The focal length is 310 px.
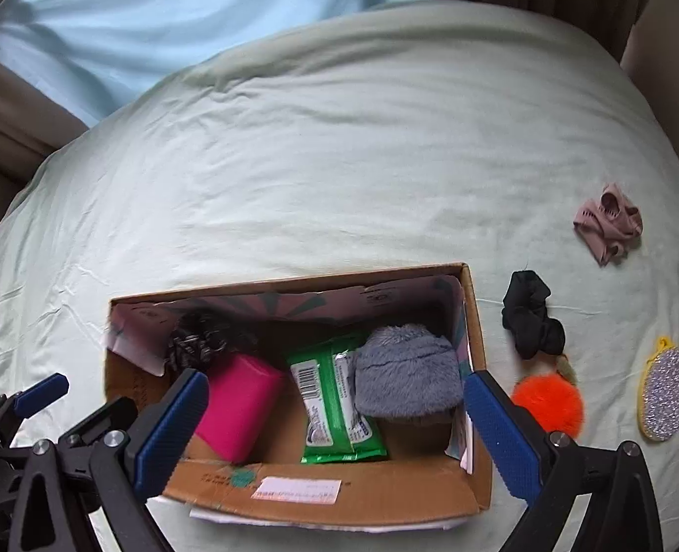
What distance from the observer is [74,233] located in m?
0.424

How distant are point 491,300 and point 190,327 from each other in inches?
10.07

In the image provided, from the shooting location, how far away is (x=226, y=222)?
0.327 meters

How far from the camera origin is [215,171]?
0.357 meters

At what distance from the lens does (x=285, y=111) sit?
0.357 meters

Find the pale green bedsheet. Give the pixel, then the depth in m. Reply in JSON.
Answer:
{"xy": [358, 147], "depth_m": 0.314}

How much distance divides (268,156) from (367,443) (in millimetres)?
322

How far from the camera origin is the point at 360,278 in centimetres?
18.3

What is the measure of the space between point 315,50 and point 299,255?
0.325 m

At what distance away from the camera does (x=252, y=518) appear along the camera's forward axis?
0.461ft

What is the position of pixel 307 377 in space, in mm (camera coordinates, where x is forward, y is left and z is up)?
(225, 24, -78)

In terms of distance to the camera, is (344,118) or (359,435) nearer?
(359,435)

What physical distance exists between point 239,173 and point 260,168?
29mm

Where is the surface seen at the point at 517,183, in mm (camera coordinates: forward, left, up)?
(261, -181, 94)

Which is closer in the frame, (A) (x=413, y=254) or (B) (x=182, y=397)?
(B) (x=182, y=397)

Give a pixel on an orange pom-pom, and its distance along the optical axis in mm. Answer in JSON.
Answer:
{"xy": [551, 402], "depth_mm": 158}

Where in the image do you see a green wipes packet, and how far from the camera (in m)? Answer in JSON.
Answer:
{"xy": [333, 405], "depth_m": 0.211}

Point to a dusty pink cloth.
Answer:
(608, 219)

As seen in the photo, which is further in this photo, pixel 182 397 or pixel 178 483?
pixel 178 483

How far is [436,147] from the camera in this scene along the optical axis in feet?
0.961

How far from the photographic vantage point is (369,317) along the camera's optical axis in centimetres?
23.8

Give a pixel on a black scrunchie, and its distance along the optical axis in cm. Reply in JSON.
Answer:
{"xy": [534, 316], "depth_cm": 20.4}
